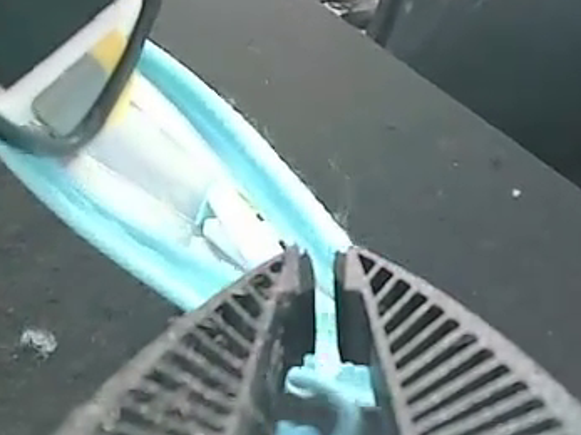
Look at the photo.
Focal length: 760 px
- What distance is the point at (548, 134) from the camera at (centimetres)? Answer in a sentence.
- The distance from the camera to the point at (548, 134) is 71.9 centimetres.
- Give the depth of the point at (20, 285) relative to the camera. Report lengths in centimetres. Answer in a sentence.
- Looking through the camera, the point at (20, 285) is about 33.7 centimetres away.
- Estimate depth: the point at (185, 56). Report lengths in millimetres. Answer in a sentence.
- From the lens, the point at (185, 56) is about 499 millimetres away.
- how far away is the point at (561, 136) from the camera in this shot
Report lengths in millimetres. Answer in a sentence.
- Measured from the camera, the point at (561, 136) is 712 millimetres away.
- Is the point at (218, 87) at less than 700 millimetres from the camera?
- yep
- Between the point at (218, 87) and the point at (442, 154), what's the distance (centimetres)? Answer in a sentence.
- The point at (442, 154) lies at a distance from the point at (218, 87) of about 14.9 centimetres.
